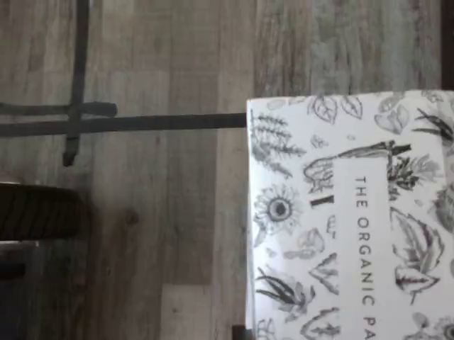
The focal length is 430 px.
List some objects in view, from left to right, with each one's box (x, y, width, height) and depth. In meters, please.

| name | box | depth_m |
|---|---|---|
| black tire | [0, 183, 85, 58] | 0.412 |
| black tape strip | [0, 113, 246, 24] | 0.548 |
| black tape strip | [0, 102, 117, 15] | 0.579 |
| black tape strip | [0, 261, 26, 20] | 0.561 |
| black tape strip | [63, 0, 26, 166] | 0.587 |

